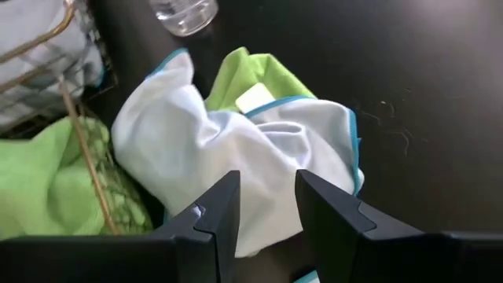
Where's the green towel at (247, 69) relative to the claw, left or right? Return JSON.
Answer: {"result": "left"}
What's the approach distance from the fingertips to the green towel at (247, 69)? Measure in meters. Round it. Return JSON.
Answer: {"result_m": 0.18}
